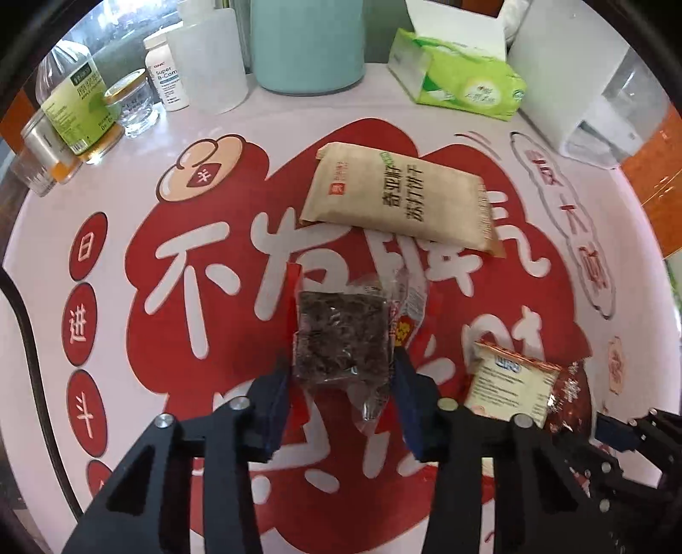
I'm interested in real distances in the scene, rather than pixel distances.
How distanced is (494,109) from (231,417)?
12.97 inches

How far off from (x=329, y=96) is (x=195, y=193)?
0.15 m

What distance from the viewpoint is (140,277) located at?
13.4 centimetres

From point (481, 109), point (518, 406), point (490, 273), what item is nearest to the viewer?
point (518, 406)

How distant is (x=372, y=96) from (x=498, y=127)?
0.14m

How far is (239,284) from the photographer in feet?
0.45

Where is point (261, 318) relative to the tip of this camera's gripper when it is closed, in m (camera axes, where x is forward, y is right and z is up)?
(0.001, -0.040, 0.019)

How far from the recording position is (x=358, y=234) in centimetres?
15.0

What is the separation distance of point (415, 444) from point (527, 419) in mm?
40

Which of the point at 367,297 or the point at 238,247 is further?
the point at 238,247

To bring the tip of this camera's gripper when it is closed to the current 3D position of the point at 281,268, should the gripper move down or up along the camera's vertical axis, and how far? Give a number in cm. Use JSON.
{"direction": "up", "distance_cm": 4.6}

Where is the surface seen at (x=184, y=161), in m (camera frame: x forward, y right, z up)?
(0.165, -0.124, 0.102)

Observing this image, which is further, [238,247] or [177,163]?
[177,163]

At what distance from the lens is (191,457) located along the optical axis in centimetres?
6.3

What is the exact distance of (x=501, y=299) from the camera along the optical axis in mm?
143

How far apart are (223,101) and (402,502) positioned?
335mm

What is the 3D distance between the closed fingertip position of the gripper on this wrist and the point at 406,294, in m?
0.05

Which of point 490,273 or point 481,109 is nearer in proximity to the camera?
point 490,273

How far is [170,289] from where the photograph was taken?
0.437ft

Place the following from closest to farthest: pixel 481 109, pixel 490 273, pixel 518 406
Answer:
pixel 518 406
pixel 490 273
pixel 481 109

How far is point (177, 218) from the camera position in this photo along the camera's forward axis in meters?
0.15

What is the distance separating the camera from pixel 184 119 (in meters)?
0.18

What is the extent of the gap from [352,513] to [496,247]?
179mm

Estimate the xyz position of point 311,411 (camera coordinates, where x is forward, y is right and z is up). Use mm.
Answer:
(119, -14, -61)

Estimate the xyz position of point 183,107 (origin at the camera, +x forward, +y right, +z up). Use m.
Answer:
(0.187, -0.163, 0.188)

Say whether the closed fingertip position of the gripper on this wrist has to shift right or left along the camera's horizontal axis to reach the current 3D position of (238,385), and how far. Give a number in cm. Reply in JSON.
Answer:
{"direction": "left", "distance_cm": 5.1}

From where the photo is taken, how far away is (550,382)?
111mm
